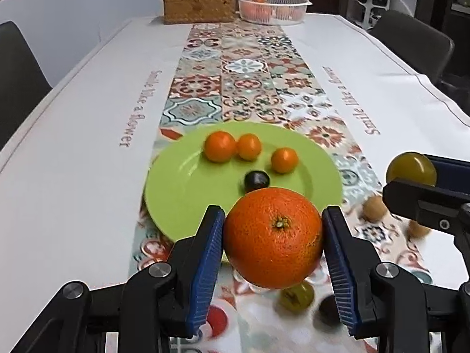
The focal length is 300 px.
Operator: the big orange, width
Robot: 37 millimetres
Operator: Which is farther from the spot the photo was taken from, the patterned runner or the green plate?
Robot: the patterned runner
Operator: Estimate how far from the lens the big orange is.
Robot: 102 millimetres
